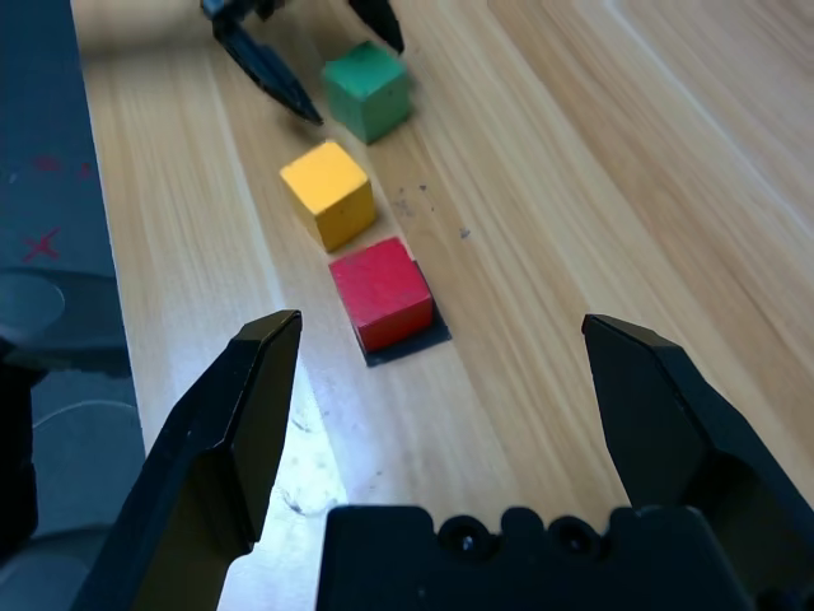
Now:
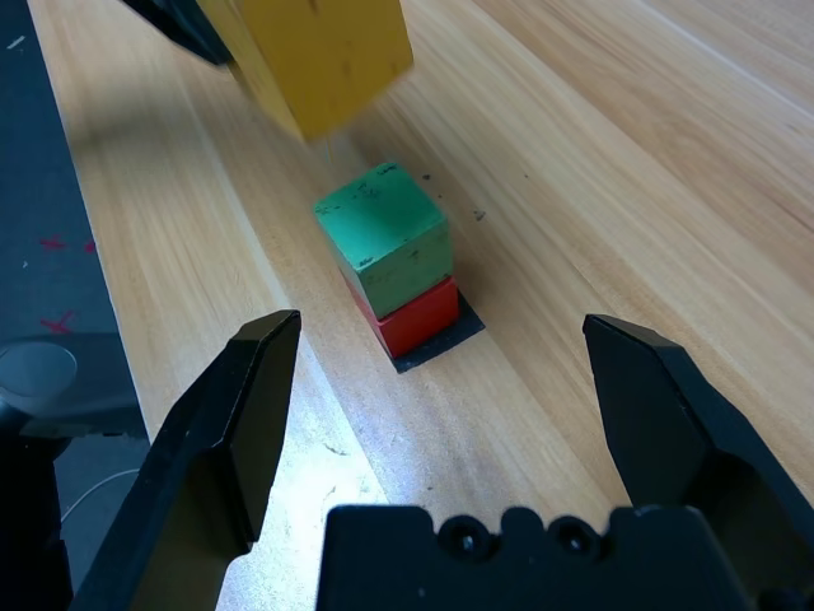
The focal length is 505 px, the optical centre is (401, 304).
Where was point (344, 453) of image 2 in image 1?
[308, 430]
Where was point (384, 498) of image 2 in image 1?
[339, 475]
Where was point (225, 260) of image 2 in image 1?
[225, 234]
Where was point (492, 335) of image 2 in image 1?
[457, 347]
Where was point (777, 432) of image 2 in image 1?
hidden
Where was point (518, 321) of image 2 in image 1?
[481, 337]
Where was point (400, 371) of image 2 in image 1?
[369, 365]
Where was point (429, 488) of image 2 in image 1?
[378, 472]
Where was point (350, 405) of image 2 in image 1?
[320, 388]
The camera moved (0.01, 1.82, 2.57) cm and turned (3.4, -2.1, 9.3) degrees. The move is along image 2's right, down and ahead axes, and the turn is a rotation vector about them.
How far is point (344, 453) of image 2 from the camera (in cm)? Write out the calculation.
Same point in image 1: (308, 430)
Lens distortion: small
With the camera's turn undone = (308, 430) rotated by (-3.4, 2.1, -9.3) degrees = (350, 474)
Disparity in y = 474 - 453 = 21 px
Pixels from centre = 474 - 304 = 170 px
Depth = (focal length * move down - pixels from centre * move ahead) / disparity = (505 * 1.82 - 170 * 2.57) / 21 = (919.1 - 436.9) / 21 = 482.2 / 21 = 23.0 cm
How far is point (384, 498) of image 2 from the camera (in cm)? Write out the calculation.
Same point in image 1: (339, 475)
Lens distortion: small
With the camera's turn undone = (339, 475) rotated by (-3.4, 2.1, -9.3) degrees = (388, 515)
Disparity in y = 515 - 498 = 17 px
Pixels from centre = 515 - 304 = 211 px
Depth = (focal length * move down - pixels from centre * move ahead) / disparity = (505 * 1.82 - 211 * 2.57) / 17 = (919.1 - 542.27) / 17 = 376.83 / 17 = 22.2 cm
